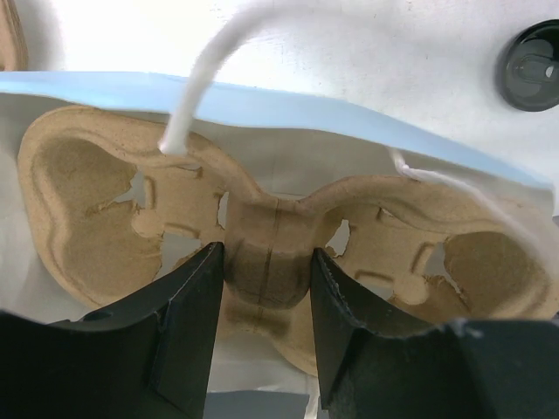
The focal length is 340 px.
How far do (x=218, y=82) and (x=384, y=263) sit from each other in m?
0.26

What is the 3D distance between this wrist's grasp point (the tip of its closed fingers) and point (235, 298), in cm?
2.7

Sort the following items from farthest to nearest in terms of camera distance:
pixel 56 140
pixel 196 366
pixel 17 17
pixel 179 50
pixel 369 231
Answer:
pixel 179 50 → pixel 17 17 → pixel 369 231 → pixel 56 140 → pixel 196 366

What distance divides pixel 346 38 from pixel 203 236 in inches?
11.30

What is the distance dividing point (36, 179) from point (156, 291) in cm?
9.1

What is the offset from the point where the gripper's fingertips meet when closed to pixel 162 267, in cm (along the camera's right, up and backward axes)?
(-5.7, -1.2, -3.5)

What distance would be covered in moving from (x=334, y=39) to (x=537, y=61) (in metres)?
0.22

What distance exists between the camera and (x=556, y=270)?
118mm

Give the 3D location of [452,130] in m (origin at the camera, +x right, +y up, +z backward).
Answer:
(0.203, 0.097, -0.396)

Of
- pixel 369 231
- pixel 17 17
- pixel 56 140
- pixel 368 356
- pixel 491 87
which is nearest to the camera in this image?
pixel 368 356

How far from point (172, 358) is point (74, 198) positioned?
0.341 feet

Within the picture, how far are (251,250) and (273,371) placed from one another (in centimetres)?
7.2

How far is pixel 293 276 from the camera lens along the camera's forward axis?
14.0cm

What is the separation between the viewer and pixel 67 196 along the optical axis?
0.491ft

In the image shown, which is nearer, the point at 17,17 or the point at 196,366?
the point at 196,366

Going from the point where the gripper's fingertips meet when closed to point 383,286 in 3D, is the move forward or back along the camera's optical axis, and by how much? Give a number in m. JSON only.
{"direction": "forward", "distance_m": 0.024}

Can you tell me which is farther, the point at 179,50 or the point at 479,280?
the point at 179,50

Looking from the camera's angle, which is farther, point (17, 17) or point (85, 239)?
point (17, 17)

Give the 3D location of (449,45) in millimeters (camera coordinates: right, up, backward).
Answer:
(183, 179, -363)

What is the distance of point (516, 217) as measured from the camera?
0.11m

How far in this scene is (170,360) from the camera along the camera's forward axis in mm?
81

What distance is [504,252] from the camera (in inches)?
5.19

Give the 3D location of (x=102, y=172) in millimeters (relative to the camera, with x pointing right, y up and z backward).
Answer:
(-80, 19, -156)

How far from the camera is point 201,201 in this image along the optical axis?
15.7cm

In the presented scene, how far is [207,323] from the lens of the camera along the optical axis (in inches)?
4.75

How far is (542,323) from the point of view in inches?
1.29

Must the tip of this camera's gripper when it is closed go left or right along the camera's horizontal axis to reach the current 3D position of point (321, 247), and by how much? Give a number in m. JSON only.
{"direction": "right", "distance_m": 0.023}
